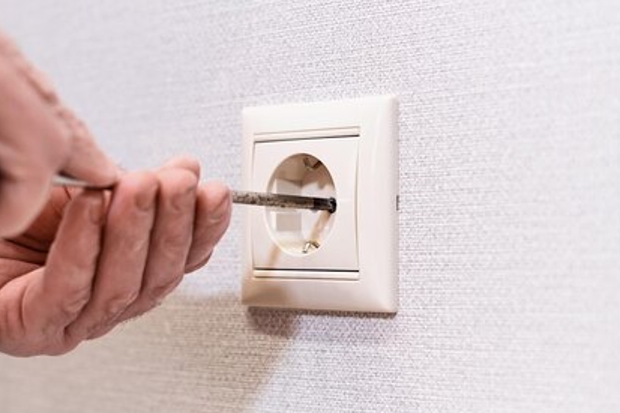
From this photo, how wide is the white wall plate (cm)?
about 8.1 centimetres
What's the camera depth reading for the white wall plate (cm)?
about 63.8 centimetres
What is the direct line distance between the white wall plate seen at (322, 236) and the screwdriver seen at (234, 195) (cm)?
about 5.4 centimetres
